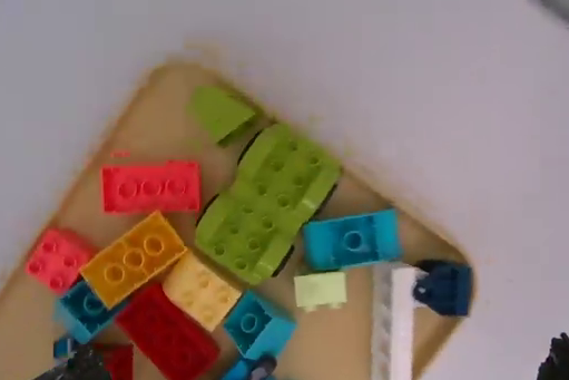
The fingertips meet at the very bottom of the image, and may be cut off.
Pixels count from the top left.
Query: How far is the deeper yellow rectangular brick at (150, 246) beyond where the jaws currently end, along the gripper axis?
A. 174 millimetres
B. 89 millimetres
C. 656 millimetres
D. 338 millimetres
Result: A
Query: Estimate how far from the lens the yellow-orange brick at (193, 288) is.
A. 422 millimetres
B. 285 millimetres
C. 192 millimetres
D. 129 millimetres
Result: B
Query: how far till the fingertips are even with the blue brick at (361, 239)
A. 177 millimetres
B. 95 millimetres
Result: A
Query: teleop check: sideways distance from claw to the yellow-orange brick at (193, 288)?
A. 82 millimetres left
B. 82 millimetres right
Result: A
Query: how far left-right is the deeper yellow rectangular brick at (150, 246) relative to the hand
A. 109 millimetres left
B. 109 millimetres right
Result: A
